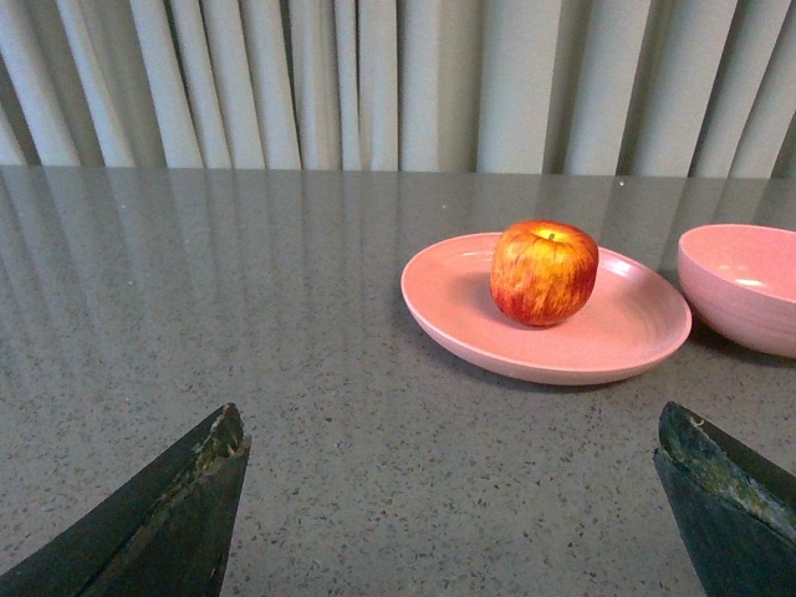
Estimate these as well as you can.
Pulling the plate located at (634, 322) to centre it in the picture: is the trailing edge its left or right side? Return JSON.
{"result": "right"}
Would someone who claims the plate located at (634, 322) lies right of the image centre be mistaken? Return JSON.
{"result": "no"}
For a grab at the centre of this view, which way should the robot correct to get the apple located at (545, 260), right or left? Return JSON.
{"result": "right"}
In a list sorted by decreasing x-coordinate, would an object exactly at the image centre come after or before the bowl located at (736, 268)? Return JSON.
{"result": "after"}
